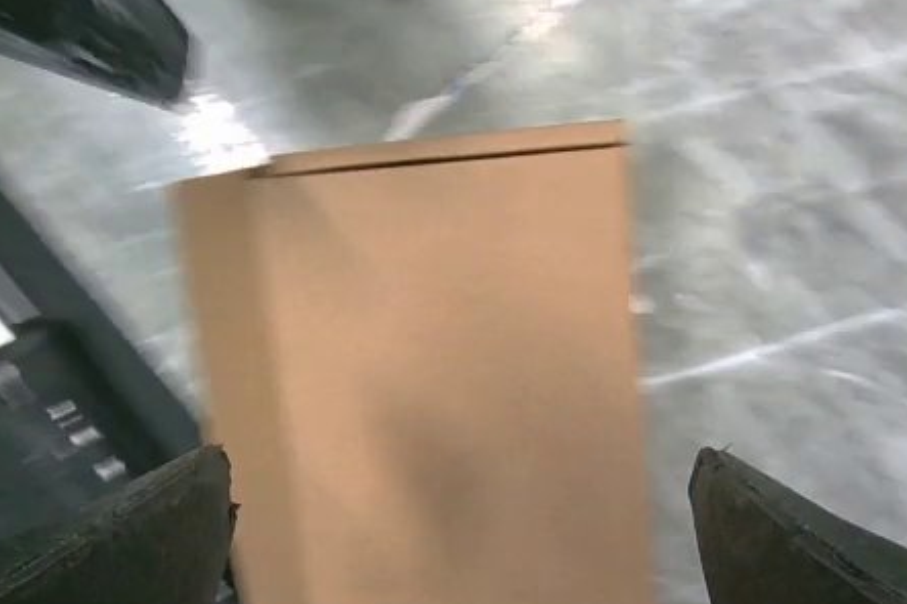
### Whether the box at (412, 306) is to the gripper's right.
no

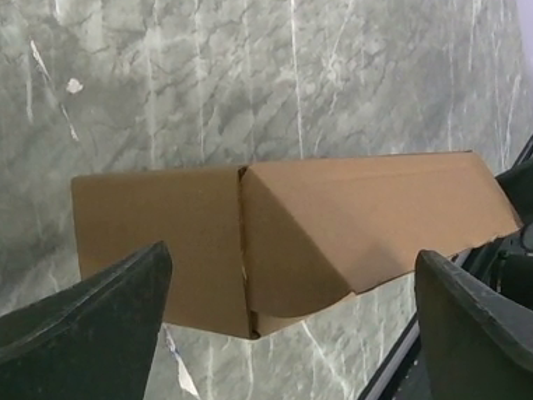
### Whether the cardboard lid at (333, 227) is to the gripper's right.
yes

